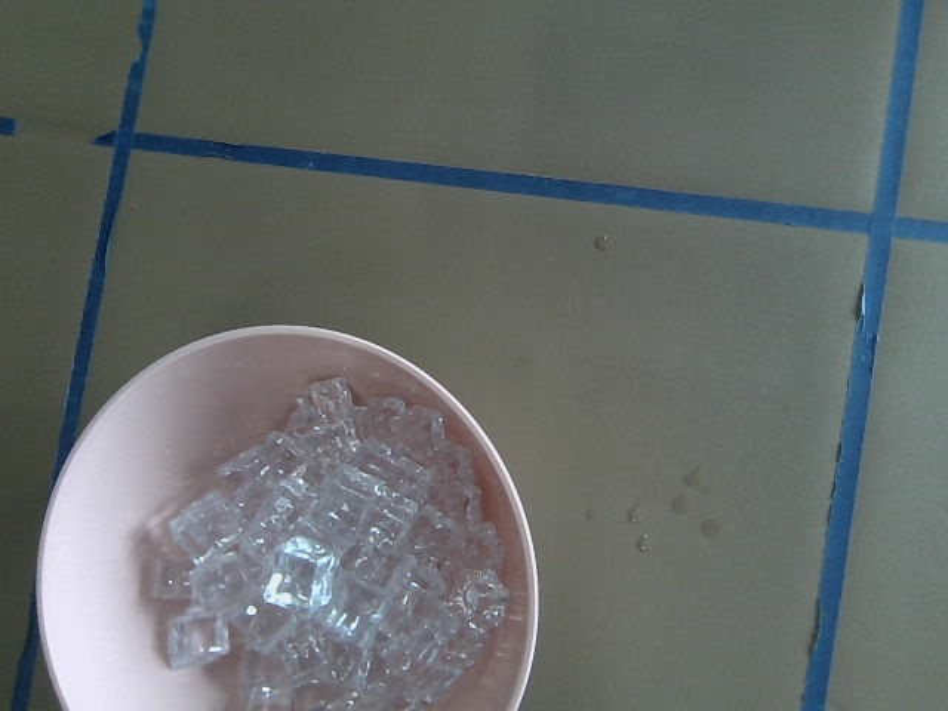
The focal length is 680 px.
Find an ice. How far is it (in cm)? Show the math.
Pixel: (199, 640)
Edge pixels: (168, 640), (227, 634)
Span in pixels = sqrt((227 - 168)^2 + (640 - 634)^2) = 59 px
True span: about 2.7 cm
Depth = focal length * true span / span in pixels = 680 * 2.7 / 59 = 31.1 cm
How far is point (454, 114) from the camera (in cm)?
36.2
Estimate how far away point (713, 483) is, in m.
0.33
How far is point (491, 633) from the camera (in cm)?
30.1
